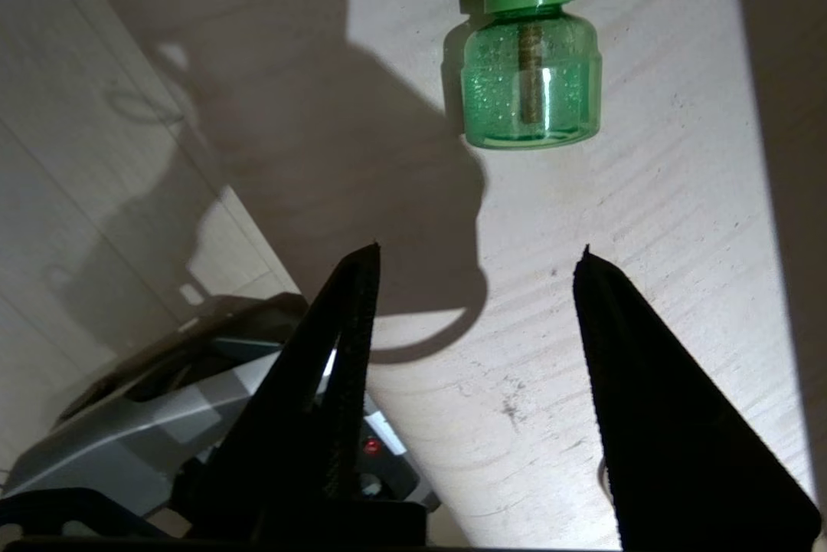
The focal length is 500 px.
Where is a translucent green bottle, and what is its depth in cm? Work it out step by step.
Location: (530, 75)
Endpoints: (462, 74), (599, 74)
Size in the image = 599 - 462 = 137 px
Physical size ≈ 4.4 cm
Distance = focal length × physical size / size in the image = 500 × 4.4 / 137 = 16.1 cm
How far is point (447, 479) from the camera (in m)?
0.25
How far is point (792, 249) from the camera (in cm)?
24.9
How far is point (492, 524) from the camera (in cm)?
26.8
